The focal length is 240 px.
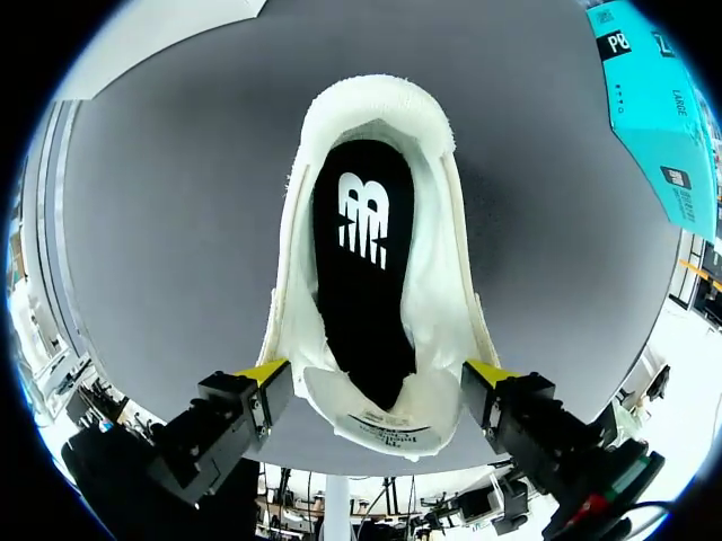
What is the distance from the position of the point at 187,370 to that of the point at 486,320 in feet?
1.239

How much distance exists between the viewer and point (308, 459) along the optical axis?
1.034 feet

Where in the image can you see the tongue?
(384, 423)

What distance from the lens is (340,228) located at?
0.451ft

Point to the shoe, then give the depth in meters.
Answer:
(452, 303), 0.111 meters

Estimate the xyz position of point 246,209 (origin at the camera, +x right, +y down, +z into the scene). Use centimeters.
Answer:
(-10.5, -5.5, 16.4)

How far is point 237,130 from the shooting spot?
13.7 centimetres

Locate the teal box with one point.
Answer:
(661,102)

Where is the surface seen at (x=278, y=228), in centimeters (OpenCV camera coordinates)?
(-7.8, -3.9, 17.2)

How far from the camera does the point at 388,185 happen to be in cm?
12.7

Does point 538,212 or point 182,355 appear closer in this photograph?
point 538,212

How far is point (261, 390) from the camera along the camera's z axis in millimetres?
71

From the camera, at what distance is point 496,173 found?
0.165 metres

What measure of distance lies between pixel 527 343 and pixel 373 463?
1.078ft

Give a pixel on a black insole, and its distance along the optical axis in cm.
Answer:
[361,259], 14.5 cm

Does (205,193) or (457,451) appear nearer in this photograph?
(205,193)

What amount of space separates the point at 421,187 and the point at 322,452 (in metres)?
0.400

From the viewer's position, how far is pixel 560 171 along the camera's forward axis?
0.164 meters

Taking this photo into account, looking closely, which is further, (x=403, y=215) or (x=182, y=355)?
(x=182, y=355)

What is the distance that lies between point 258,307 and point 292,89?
0.619ft

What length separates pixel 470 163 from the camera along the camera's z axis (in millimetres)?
162
